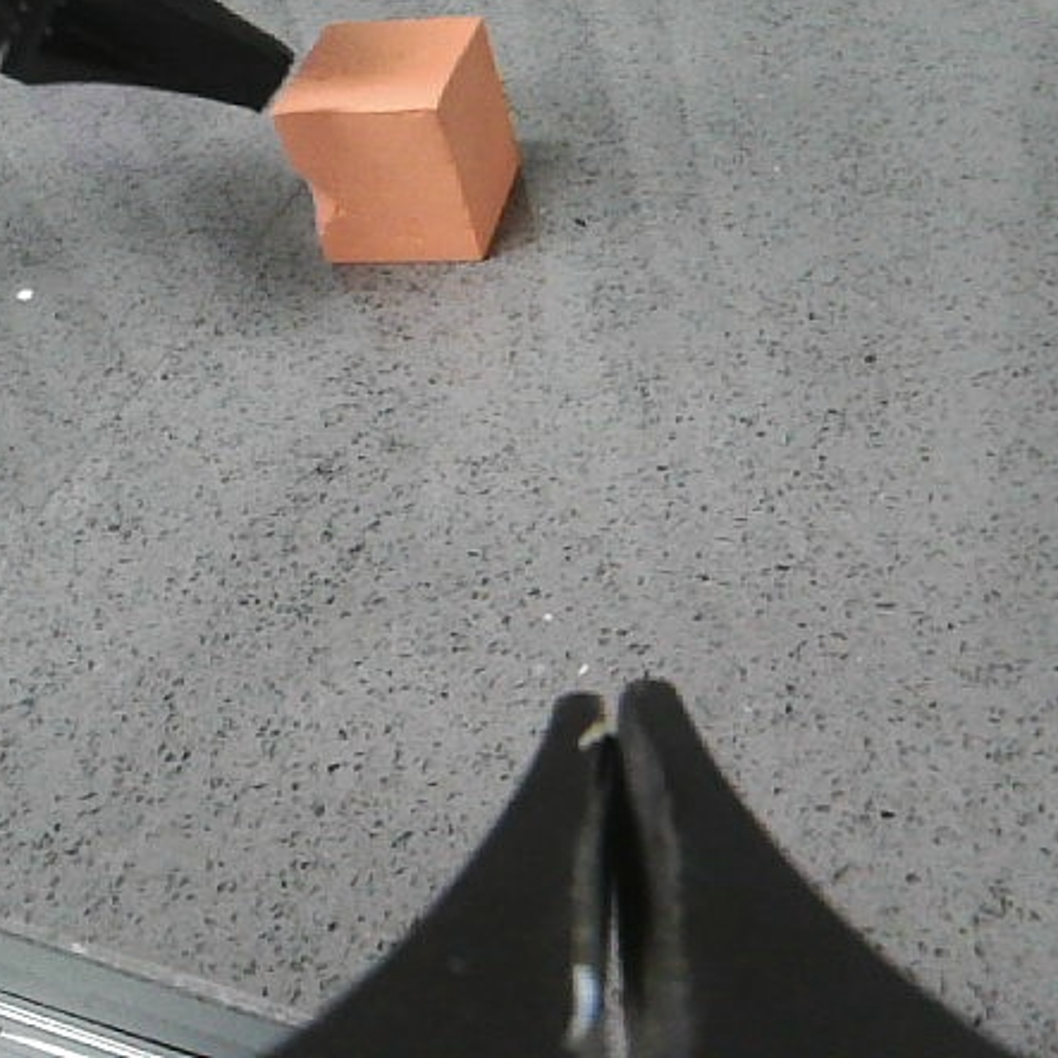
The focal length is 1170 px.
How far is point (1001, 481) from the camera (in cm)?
31.6
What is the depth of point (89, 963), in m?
0.267
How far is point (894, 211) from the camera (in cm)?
40.1
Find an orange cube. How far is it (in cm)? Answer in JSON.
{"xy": [392, 120], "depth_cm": 38.0}
